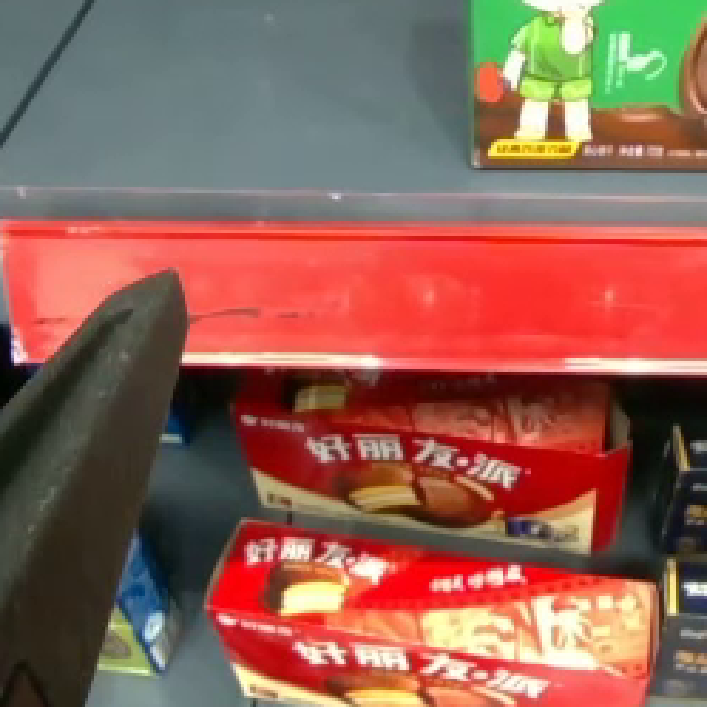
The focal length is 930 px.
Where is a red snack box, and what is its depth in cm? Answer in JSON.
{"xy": [401, 634], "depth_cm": 47.7}
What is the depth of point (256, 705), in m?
0.547
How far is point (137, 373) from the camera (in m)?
0.104
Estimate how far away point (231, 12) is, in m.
0.322
